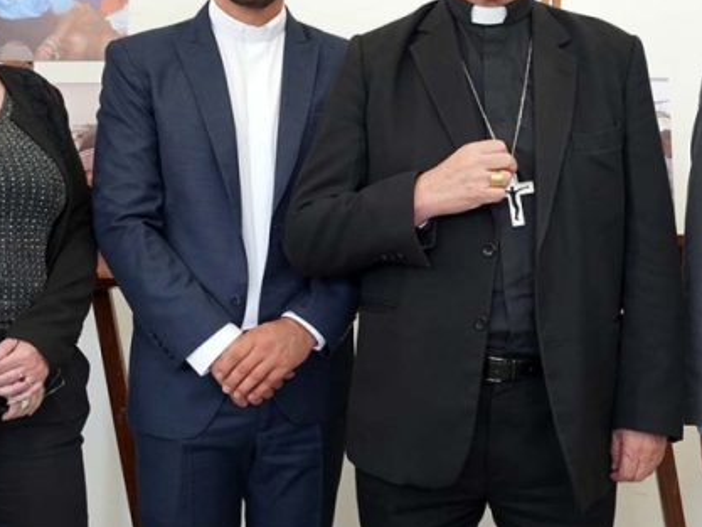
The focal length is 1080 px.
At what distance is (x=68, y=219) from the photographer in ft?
7.20

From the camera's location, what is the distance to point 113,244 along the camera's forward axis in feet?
7.16

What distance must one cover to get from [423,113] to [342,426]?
2.55ft

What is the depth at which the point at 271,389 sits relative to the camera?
2.12m

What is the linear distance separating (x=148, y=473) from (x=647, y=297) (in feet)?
3.58

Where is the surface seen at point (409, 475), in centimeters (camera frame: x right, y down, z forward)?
(10, 35, 179)

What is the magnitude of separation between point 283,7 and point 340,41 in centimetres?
16

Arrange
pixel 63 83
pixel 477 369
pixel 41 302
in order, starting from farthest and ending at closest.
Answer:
pixel 63 83, pixel 41 302, pixel 477 369

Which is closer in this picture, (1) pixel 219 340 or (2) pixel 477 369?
(2) pixel 477 369

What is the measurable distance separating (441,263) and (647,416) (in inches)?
17.0

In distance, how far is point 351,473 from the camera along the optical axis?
345cm

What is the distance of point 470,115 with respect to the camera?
1.83 metres

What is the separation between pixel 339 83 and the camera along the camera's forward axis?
1938 mm

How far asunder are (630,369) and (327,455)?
2.39ft

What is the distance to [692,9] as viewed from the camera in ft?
10.4

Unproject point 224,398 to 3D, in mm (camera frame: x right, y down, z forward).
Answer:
(-250, 268, 2189)

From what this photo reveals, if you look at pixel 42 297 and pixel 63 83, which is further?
pixel 63 83

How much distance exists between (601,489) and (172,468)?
0.88 metres

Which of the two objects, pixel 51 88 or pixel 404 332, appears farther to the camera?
pixel 51 88

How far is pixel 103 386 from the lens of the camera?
341 cm

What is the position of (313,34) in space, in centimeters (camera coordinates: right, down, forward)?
(-8, -50, 236)

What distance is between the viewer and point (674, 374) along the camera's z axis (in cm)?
180

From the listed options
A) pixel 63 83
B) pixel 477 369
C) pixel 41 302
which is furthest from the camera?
pixel 63 83
